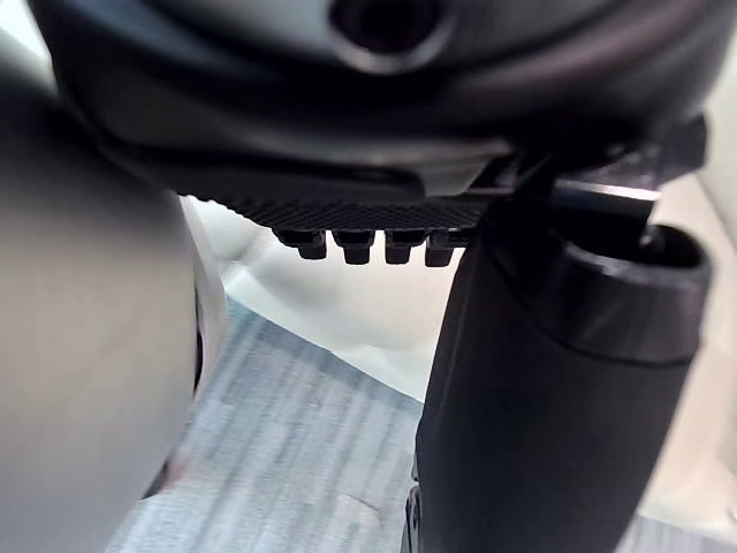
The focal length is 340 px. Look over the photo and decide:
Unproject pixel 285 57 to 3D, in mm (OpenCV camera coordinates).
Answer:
(-13, -31, 44)

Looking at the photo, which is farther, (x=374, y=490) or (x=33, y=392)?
(x=374, y=490)

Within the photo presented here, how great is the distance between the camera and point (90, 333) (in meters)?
0.085

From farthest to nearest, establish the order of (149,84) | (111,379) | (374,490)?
(374,490) > (111,379) > (149,84)

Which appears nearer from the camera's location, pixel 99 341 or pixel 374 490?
pixel 99 341

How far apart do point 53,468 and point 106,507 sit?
0.038m

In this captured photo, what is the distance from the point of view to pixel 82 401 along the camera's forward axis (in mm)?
86

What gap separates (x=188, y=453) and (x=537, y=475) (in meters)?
0.578

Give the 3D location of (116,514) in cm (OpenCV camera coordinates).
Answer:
(-9.4, 7.7, 11.9)

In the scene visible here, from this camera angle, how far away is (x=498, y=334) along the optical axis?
6.1cm

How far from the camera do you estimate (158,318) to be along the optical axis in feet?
0.356

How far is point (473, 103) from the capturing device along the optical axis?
0.157ft

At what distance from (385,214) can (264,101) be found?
0.106 feet

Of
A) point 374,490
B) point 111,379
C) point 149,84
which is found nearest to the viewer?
point 149,84

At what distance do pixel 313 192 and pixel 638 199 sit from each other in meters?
0.053

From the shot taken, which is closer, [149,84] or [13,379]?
[149,84]

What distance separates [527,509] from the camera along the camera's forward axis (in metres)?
0.062

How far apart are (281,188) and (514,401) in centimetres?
5.6

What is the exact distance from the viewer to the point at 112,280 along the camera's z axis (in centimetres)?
8.7

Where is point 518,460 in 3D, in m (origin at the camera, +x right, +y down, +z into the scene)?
(0.024, 0.030, 0.061)

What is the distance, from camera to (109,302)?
0.088m

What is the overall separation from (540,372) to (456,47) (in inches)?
1.91

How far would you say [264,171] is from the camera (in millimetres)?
58
